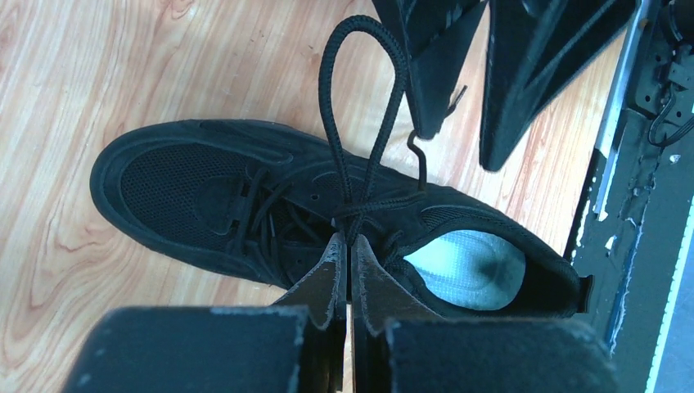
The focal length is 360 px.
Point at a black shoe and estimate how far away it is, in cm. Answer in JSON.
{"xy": [213, 188], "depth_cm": 17.8}
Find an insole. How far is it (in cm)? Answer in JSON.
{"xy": [468, 265], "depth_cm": 23.7}
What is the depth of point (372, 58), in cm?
27.3
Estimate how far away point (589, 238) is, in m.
0.322
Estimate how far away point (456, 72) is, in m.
0.174
